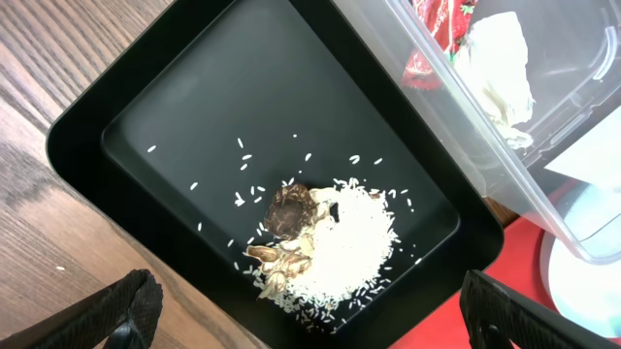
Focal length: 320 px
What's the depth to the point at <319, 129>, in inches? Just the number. 9.2
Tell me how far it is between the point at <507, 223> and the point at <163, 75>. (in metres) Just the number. 0.299
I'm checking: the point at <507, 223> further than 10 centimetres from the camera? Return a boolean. true
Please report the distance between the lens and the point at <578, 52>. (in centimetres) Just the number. 24.0
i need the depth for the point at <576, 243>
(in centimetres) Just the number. 15.8
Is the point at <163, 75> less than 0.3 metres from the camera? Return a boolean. true
